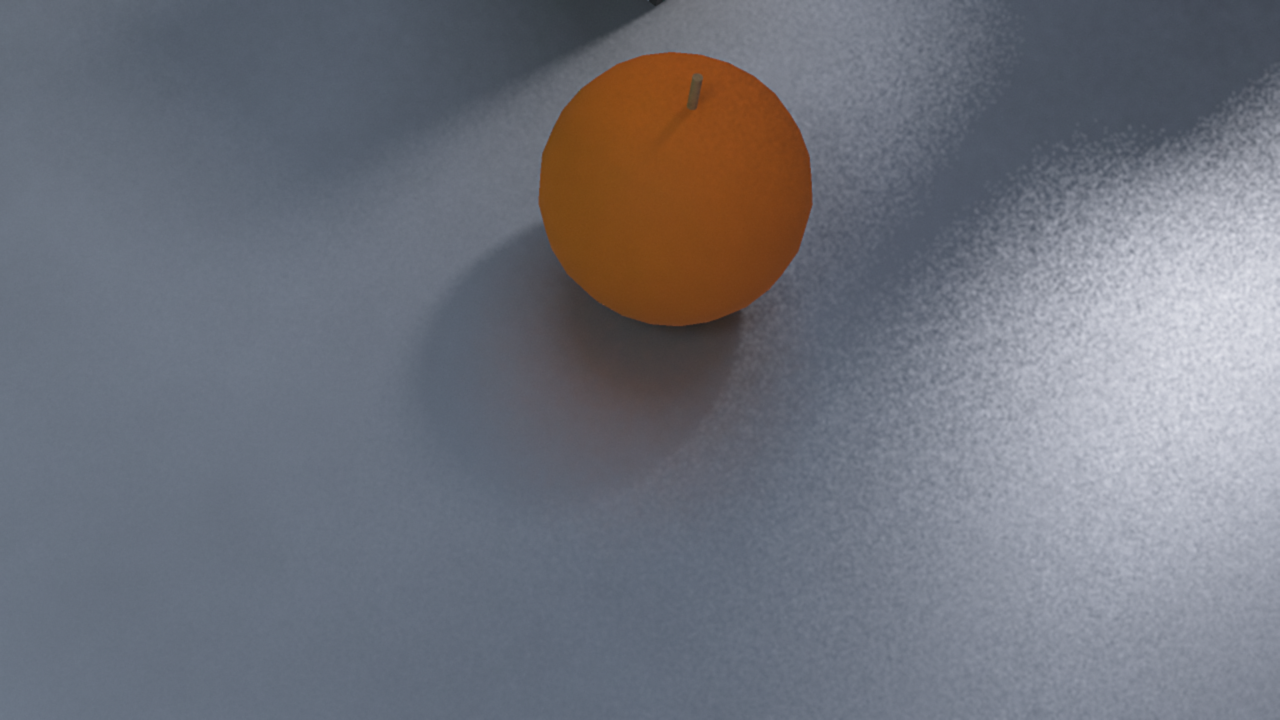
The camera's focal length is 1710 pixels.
Is it point x=665, y=140 or point x=514, y=131 that's closer to the camera?
Point x=665, y=140

Find the distance between point x=665, y=140 and point x=530, y=137. In cm, please. No need to be exact.
9 centimetres

Need to know the nearer one: point x=648, y=249 or point x=530, y=137.
Point x=648, y=249

How far from the camera would you say point x=581, y=275 is in cm? No need to be exact.
42 centimetres

How much farther into the scene does point x=611, y=19 lie than point x=822, y=628 in cm? No need to be exact.
10 centimetres

Please estimate how far point x=581, y=275 lies from point x=822, y=628. In cm, please. No need to be exact.
10 centimetres

